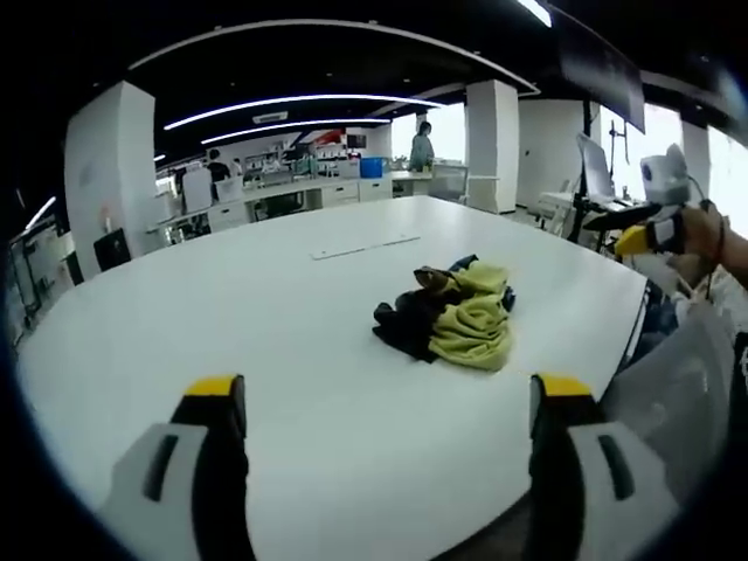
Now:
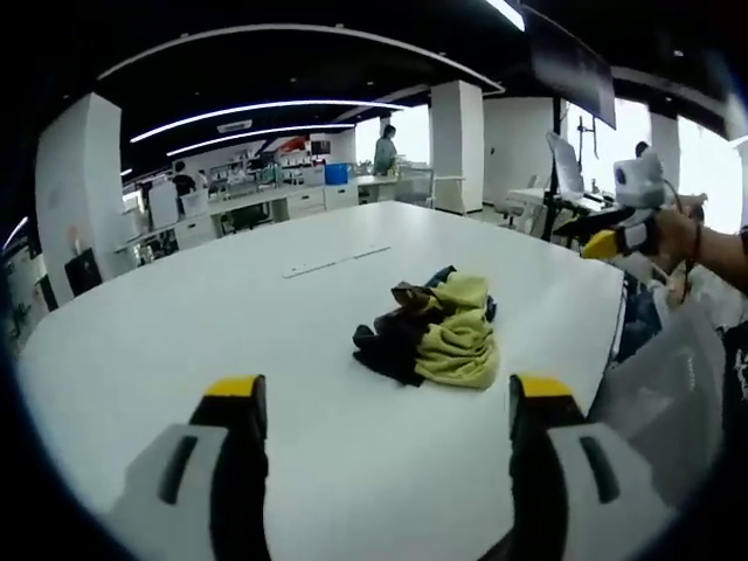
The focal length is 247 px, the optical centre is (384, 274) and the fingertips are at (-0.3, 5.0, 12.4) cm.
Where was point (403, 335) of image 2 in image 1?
[423, 315]
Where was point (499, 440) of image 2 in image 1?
[505, 423]
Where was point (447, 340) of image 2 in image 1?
[461, 321]
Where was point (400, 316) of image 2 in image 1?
[419, 295]
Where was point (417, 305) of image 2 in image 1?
[437, 286]
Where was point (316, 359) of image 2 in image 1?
[335, 333]
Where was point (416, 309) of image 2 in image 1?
[436, 289]
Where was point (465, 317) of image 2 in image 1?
[482, 301]
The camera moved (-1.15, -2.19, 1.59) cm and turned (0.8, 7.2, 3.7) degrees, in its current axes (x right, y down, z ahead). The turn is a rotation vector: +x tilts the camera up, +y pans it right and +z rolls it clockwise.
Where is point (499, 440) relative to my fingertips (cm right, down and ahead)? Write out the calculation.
In image 1: (505, 423)
Lens distortion: too large to triangulate
Depth by eye ≈ 18.3 cm
Right of the camera ≈ 11.4 cm
Down from the camera ≈ 16.4 cm
From the fingertips = (right, down, depth) − fingertips = (11.4, 16.4, 18.3) − (-0.3, 5.0, 12.4) = (11.7, 11.4, 5.9) cm
Between the fingers? no
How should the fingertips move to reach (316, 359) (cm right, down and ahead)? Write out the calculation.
In image 1: (335, 333)
Lens distortion: too large to triangulate
Depth by eye ≈ 30.6 cm
Right of the camera ≈ -9.1 cm
Down from the camera ≈ 11.4 cm
From the fingertips = (right, down, depth) − fingertips = (-9.1, 11.4, 30.6) − (-0.3, 5.0, 12.4) = (-8.8, 6.4, 18.2) cm
Between the fingers? no
